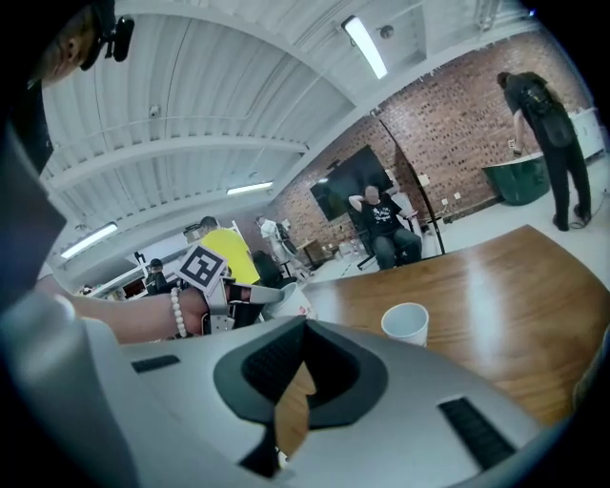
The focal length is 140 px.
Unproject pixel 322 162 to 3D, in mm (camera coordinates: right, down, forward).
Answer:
(454, -1854, 3054)

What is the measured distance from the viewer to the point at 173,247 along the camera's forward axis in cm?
287.9

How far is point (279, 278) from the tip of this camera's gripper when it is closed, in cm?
262.5

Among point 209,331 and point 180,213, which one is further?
point 180,213

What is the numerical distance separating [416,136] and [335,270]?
9.812 ft

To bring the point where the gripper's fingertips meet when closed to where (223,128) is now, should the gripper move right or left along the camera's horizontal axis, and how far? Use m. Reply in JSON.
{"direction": "left", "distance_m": 1.160}

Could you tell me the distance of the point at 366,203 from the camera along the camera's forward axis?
1684 mm

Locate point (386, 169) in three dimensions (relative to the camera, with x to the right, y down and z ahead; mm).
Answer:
(1564, -1378, 2300)

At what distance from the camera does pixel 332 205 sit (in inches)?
95.06

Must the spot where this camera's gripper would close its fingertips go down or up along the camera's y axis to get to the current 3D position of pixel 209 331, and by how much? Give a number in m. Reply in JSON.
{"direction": "down", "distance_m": 0.095}

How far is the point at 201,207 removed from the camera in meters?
3.014

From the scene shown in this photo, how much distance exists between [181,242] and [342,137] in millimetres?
4507

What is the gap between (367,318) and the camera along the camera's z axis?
342 millimetres

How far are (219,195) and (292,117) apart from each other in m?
2.335

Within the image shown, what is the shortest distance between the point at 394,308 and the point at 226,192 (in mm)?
3168

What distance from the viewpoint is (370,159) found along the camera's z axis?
1.771m

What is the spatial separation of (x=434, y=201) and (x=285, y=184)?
3.579 m

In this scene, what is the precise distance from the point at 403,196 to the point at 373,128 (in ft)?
4.737

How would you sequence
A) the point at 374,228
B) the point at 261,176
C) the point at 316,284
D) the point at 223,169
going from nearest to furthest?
the point at 316,284 → the point at 374,228 → the point at 223,169 → the point at 261,176

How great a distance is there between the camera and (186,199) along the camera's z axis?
2545 mm

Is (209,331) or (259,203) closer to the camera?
(209,331)

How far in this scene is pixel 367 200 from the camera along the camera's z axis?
1665mm

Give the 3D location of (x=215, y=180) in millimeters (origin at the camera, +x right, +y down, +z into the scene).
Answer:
(-1892, -1349, 2704)

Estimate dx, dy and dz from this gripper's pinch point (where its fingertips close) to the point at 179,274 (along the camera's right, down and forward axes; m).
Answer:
(-0.178, -0.004, 0.067)

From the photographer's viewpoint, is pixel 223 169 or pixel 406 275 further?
pixel 223 169

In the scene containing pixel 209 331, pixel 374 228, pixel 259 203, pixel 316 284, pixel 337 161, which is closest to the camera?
pixel 209 331

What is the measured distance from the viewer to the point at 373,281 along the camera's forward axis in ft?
1.627
